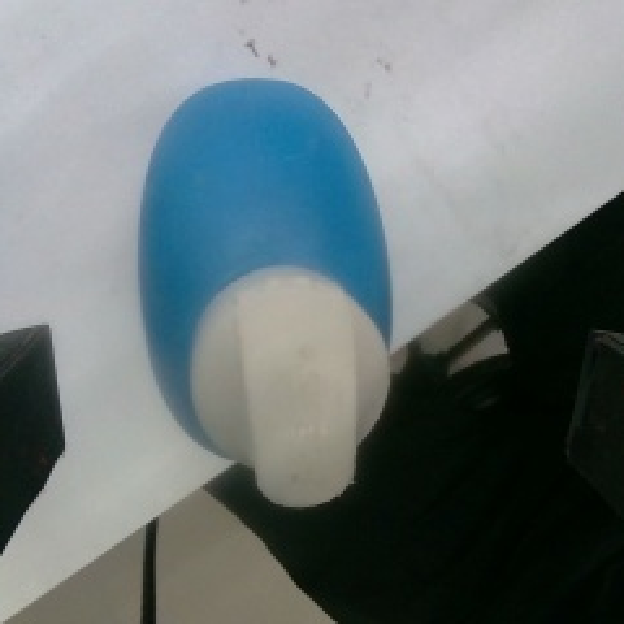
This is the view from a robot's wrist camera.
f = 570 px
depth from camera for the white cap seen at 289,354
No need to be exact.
That's 9 cm.

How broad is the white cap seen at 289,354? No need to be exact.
Looks like 3 cm.

